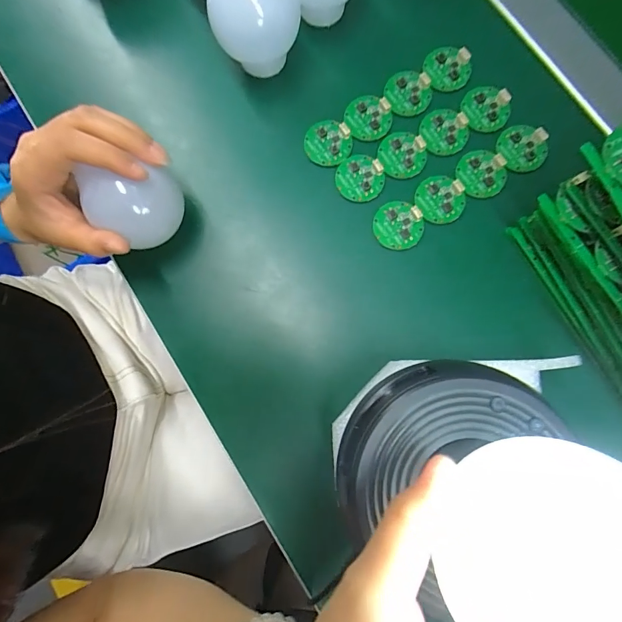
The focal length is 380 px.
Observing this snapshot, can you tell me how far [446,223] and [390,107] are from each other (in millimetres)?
97

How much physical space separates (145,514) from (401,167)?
1.369 ft

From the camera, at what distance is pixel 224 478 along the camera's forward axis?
16.55 inches

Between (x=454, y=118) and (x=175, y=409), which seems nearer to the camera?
(x=454, y=118)

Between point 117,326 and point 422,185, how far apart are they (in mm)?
349

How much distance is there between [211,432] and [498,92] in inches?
16.45

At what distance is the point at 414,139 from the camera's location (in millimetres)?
275

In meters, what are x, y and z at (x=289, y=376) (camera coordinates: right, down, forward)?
(-0.019, 0.060, 0.346)

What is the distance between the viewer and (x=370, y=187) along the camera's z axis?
0.27m

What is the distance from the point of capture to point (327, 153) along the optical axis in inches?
10.89

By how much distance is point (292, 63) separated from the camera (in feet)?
0.91

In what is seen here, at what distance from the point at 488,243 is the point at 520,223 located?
0.02 meters

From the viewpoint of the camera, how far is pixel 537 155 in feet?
0.89

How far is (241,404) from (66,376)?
376mm

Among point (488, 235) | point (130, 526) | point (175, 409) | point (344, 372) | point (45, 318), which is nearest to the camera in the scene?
point (488, 235)

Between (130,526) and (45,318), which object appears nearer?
(130,526)

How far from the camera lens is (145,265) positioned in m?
0.28

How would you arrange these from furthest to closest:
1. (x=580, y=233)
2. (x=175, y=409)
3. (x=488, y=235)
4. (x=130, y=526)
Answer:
(x=175, y=409)
(x=130, y=526)
(x=488, y=235)
(x=580, y=233)

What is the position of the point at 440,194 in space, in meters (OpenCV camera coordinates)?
(0.092, -0.083, 0.270)

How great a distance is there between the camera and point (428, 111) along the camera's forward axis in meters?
0.28

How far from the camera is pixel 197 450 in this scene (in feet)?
1.39

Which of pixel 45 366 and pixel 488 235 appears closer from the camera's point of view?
pixel 488 235

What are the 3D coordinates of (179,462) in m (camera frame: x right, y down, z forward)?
(-0.145, 0.166, 0.415)
